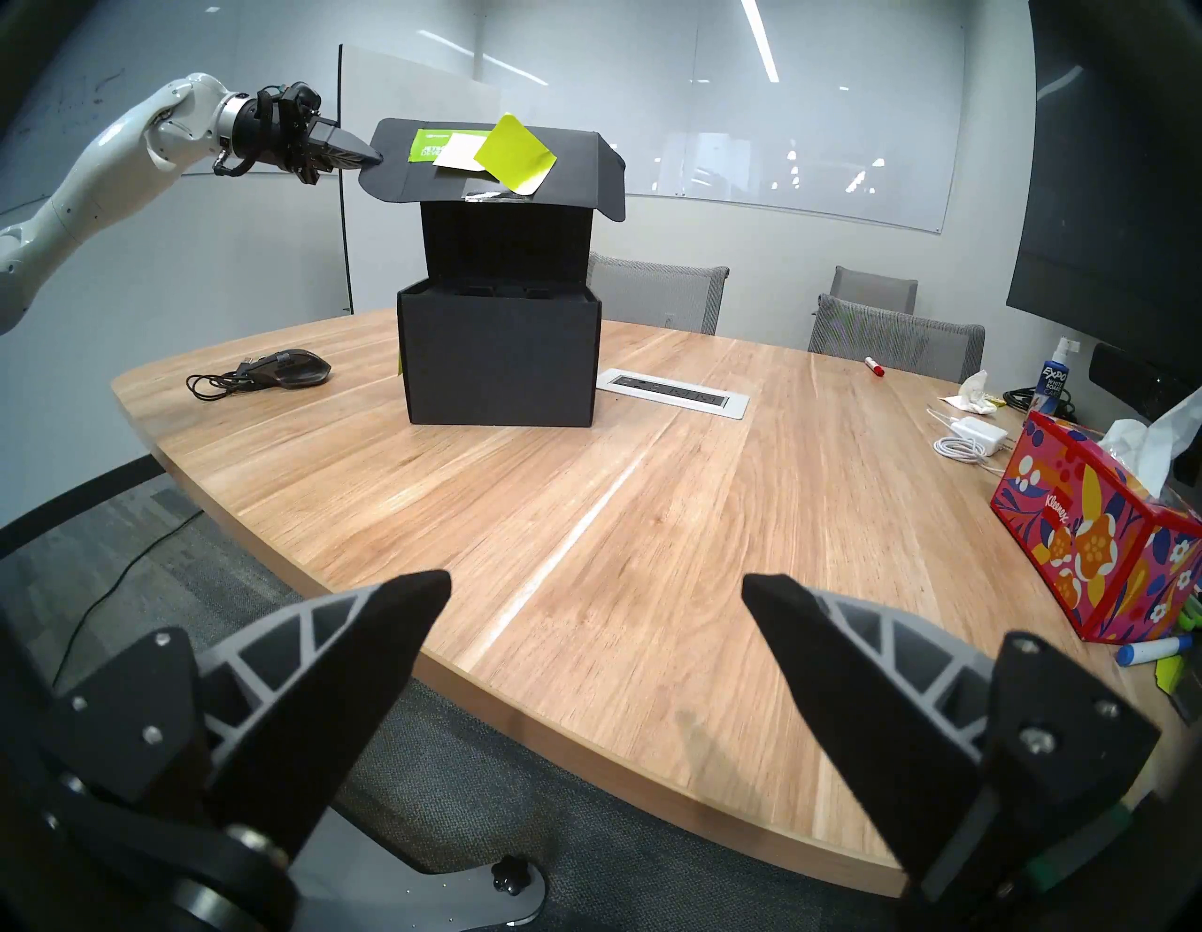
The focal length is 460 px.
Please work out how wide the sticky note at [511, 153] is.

The sticky note at [511, 153]: about 7.6 centimeters.

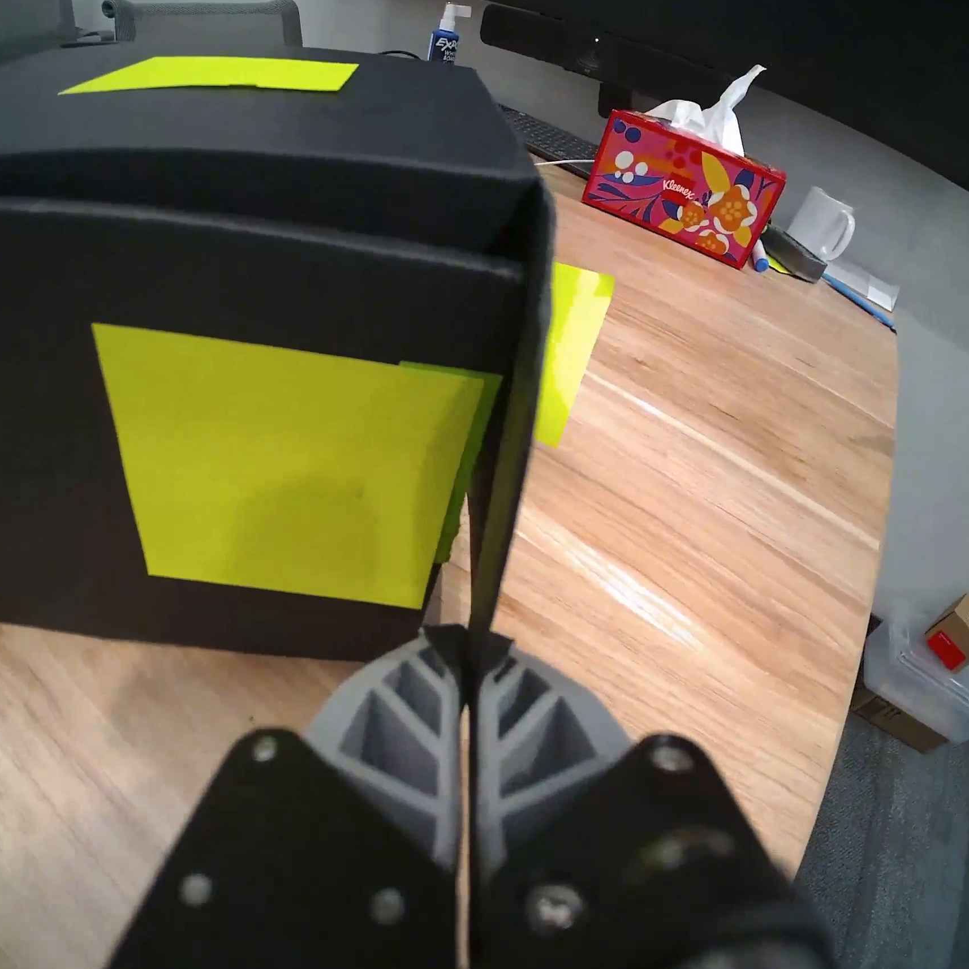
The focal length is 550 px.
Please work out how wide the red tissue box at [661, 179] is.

The red tissue box at [661, 179]: about 11.9 centimeters.

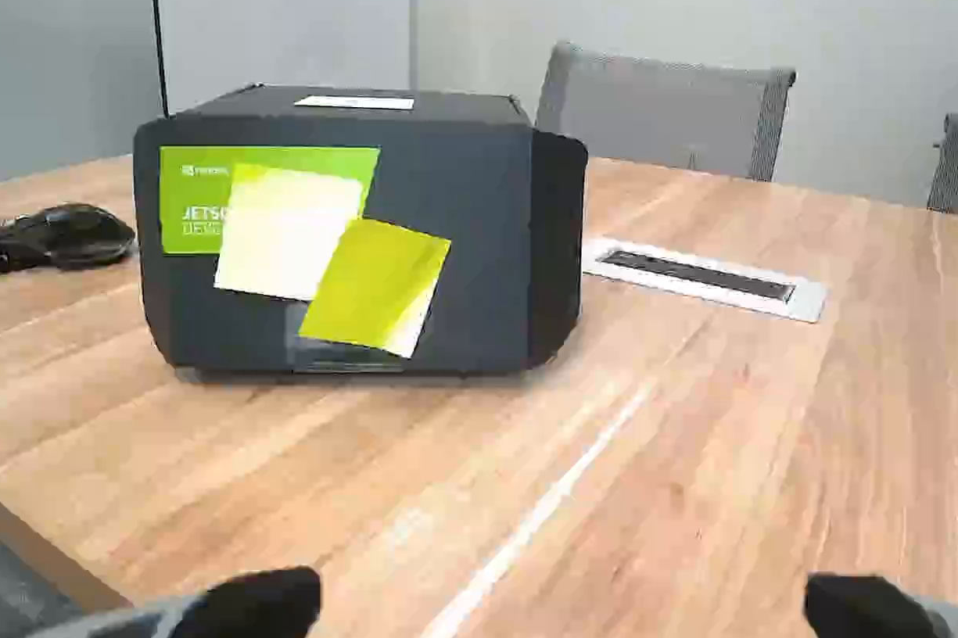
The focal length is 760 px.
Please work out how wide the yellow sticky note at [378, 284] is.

The yellow sticky note at [378, 284]: about 6.4 centimeters.

